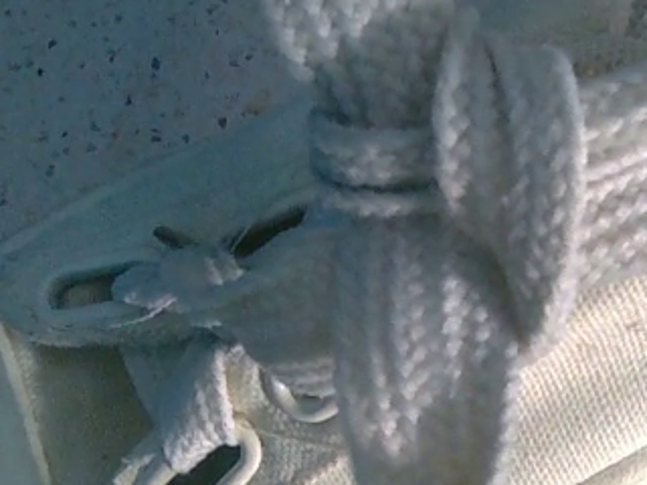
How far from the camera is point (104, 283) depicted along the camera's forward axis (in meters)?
0.132

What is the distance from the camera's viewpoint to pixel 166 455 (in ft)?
0.387

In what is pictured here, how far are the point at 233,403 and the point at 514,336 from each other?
0.058 m

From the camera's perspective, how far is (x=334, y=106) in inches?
2.78

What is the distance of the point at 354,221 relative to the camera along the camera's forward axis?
0.072 metres

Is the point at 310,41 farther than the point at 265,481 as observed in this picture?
No

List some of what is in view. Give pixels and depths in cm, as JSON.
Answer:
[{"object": "knot", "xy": [429, 128], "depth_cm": 6.7}]

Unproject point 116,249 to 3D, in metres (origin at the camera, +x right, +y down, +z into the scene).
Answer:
(-0.033, 0.001, 0.134)

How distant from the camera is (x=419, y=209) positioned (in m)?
0.068

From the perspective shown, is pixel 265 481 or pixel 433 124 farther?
pixel 265 481

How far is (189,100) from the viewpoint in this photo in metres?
0.205

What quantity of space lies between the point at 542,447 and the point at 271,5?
0.072 meters

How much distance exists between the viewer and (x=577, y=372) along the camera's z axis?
10.3cm

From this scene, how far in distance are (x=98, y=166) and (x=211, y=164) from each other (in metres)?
0.077

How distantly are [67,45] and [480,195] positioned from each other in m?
0.181

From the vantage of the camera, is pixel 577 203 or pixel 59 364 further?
pixel 59 364

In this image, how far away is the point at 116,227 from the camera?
13.8 cm

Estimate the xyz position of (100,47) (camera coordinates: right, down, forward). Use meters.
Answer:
(-0.057, -0.050, 0.218)
